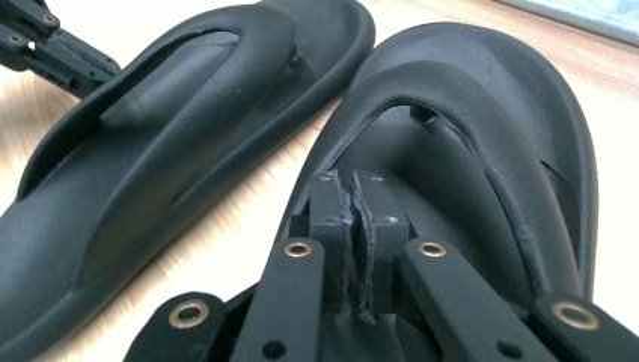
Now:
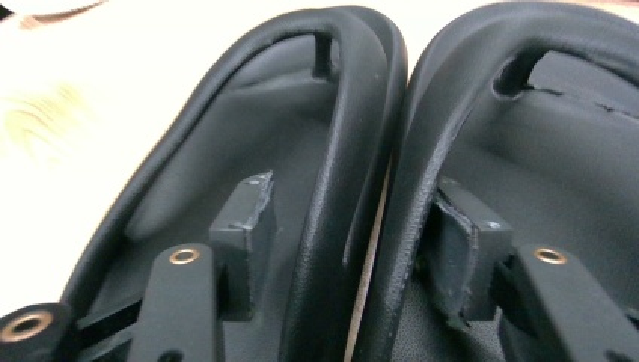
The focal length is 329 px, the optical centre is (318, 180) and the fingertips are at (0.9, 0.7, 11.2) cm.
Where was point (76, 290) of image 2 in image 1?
[55, 251]
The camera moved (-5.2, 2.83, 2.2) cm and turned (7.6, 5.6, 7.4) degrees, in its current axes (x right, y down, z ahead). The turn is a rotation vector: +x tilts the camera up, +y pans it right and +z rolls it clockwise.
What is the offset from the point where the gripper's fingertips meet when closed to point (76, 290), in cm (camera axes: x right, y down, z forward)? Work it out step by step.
In image 1: (55, 251)
Lens distortion: small
With the camera's turn undone = (55, 251) rotated by (-7.6, -5.6, -7.4) degrees = (-1, 348)
Disparity in x = -1 − 76 = -77 px
Pixels from centre = -1 − 318 = -319 px
Depth = (focal length × move right − pixels from centre × move ahead) / disparity = (329 × (-5.2) − (-319) × 2.2) / (-77) = (-1710.8 − (-701.8)) / (-77) = -1009 / (-77) = 13.1 cm
Right of the camera ≈ -9.8 cm
Down from the camera ≈ 4.4 cm
From the fingertips = (right, down, depth) − fingertips = (-9.8, 4.4, 13.1) − (0.9, 0.7, 11.2) = (-10.7, 3.7, 1.9) cm
Would closing now pinch that exact spot? no
